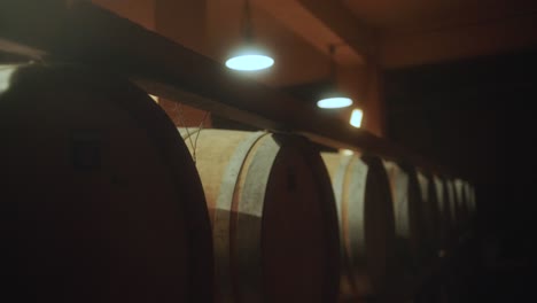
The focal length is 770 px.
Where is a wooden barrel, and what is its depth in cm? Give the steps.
Pixel: (363, 223)
Edge pixels: (355, 153), (372, 295)
Size in the image = √((372 - 355)² + (295 - 153)²) = 143 px
Physical size ≈ 63.9 cm
Distance = focal length · physical size / size in the image = 770 · 63.9 / 143 = 344.1 cm
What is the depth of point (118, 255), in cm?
240.3
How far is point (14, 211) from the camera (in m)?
2.304
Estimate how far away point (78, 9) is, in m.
2.383
